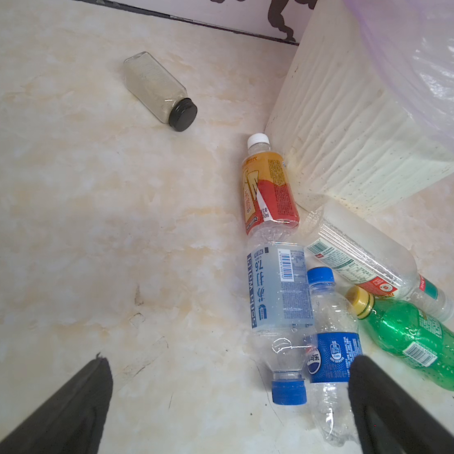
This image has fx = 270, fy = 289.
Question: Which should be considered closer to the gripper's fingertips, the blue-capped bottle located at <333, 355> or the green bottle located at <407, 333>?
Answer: blue-capped bottle

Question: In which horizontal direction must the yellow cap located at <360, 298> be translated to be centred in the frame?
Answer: left

